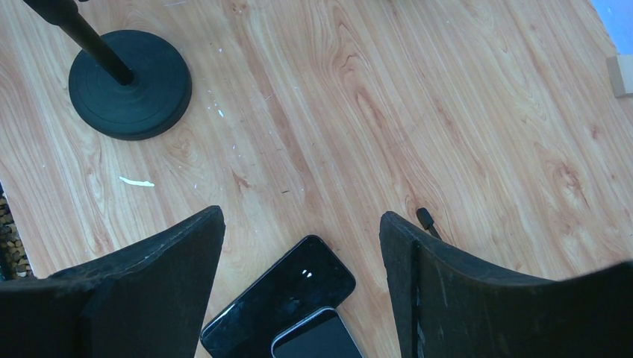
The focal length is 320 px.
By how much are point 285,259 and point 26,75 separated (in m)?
0.313

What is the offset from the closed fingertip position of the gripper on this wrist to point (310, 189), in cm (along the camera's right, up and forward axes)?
(0.3, 0.5, 18.3)

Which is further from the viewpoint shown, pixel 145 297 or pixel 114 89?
pixel 114 89

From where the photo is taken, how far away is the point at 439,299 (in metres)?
0.077

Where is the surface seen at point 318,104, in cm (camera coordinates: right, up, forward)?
(0.5, 7.8, 34.7)

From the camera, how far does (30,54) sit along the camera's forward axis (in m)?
0.316

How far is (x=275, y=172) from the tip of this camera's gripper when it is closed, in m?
0.186

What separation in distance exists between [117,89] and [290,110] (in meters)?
0.168

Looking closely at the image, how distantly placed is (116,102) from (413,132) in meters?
0.306

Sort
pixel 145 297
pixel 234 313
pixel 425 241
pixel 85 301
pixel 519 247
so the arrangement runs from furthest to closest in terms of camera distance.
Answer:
pixel 519 247 → pixel 234 313 → pixel 425 241 → pixel 145 297 → pixel 85 301

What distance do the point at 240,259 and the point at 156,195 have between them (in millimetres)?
104

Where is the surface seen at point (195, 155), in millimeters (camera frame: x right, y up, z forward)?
(-118, 22, 323)

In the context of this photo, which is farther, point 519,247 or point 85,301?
point 519,247

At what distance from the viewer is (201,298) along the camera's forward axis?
0.121m

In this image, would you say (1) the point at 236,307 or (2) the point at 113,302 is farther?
(1) the point at 236,307

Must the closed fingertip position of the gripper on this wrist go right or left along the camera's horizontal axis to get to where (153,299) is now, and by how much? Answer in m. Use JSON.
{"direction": "left", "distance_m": 0.037}

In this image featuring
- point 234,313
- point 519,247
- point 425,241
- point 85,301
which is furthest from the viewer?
point 519,247

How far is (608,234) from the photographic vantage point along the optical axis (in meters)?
0.370

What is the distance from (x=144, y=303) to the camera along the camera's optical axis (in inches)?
3.19

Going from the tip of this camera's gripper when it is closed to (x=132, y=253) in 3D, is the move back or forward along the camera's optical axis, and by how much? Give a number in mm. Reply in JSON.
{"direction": "back", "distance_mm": 59}

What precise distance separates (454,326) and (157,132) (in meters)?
0.316

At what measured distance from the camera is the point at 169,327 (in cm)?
9.5

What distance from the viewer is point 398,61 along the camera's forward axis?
0.367 m

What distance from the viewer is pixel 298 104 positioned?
0.344 meters

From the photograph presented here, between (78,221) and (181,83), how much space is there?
0.538ft

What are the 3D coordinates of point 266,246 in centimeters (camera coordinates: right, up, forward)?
(-4.6, -6.9, 31.9)

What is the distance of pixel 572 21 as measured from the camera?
0.406 meters
